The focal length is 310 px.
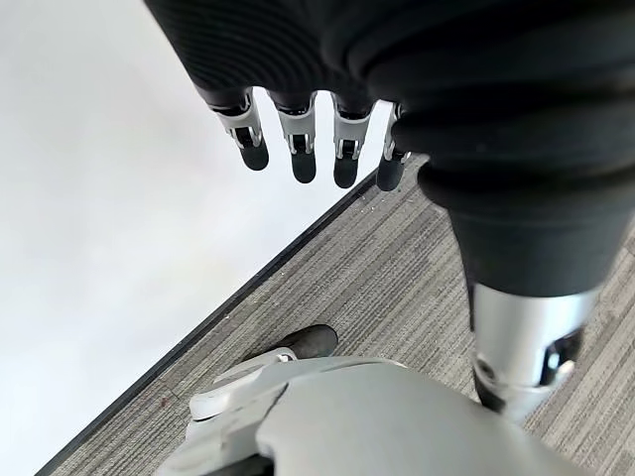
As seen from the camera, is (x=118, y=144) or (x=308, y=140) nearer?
(x=308, y=140)

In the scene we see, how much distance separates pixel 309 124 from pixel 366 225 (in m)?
0.447

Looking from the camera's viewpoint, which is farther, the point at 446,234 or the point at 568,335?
the point at 446,234

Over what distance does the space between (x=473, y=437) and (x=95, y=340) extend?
1.624 ft

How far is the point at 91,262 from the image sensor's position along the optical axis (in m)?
0.340

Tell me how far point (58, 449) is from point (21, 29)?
2.139ft

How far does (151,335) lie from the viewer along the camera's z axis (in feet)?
1.633

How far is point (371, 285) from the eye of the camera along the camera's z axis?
569 mm

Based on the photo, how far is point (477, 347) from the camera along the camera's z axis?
7.4 centimetres

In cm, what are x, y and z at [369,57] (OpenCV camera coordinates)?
(0.7, -3.3, 5.1)

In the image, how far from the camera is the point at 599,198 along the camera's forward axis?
0.145ft

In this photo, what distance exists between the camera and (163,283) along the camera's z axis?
43.3cm

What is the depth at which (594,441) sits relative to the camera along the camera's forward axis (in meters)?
0.534

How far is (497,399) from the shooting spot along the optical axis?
73 mm

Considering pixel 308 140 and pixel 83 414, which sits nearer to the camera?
pixel 308 140

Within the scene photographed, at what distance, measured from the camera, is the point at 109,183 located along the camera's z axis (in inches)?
11.79

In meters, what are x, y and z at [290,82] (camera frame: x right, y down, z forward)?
(-0.009, -0.044, 0.079)

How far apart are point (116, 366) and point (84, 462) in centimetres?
18.1

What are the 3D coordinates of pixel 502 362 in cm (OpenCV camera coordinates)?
(3.9, 2.4, 6.8)

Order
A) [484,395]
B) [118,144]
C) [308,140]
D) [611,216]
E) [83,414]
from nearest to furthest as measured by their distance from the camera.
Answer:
1. [611,216]
2. [484,395]
3. [308,140]
4. [118,144]
5. [83,414]

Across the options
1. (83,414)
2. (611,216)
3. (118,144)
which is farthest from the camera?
(83,414)

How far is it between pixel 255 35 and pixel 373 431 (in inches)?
3.61

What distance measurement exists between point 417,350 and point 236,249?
1.174ft
